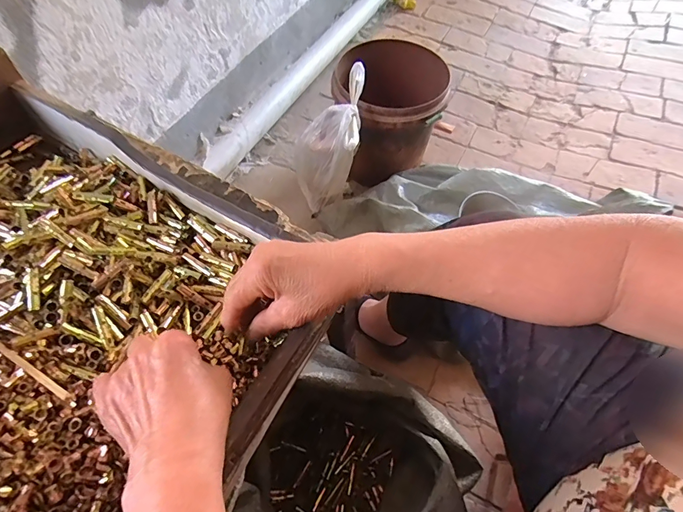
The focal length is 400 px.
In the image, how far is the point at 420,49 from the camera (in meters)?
0.90

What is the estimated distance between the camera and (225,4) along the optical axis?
829 mm

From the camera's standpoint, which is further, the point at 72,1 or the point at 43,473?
the point at 72,1

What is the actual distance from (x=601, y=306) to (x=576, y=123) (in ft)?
3.65

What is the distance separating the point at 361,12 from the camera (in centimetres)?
129.6

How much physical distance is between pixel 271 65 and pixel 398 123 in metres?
0.47

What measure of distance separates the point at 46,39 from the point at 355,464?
74.9cm

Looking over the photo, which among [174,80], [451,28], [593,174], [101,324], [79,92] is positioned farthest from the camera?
[451,28]

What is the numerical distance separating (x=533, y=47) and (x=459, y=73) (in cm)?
33.4

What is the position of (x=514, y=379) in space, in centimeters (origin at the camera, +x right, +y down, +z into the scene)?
(16.9, 12.1, 39.2)

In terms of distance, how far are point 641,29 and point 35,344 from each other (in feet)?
6.36

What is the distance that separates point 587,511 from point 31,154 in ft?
2.20

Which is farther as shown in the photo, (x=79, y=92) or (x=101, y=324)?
(x=79, y=92)

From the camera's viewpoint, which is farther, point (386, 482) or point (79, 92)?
point (79, 92)

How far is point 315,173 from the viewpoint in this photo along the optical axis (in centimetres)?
86.3

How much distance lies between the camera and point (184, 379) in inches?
10.74

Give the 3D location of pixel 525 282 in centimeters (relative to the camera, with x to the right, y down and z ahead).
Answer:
(14.2, 2.1, 30.9)

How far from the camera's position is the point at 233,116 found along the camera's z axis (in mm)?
1012

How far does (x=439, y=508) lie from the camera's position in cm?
43.7

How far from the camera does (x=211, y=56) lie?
86.5 centimetres

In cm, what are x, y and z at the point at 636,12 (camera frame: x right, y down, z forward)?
(108.8, -90.2, 148.0)

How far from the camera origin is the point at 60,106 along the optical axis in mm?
449

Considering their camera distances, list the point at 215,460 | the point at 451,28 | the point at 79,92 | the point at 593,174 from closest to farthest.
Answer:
the point at 215,460 < the point at 79,92 < the point at 593,174 < the point at 451,28
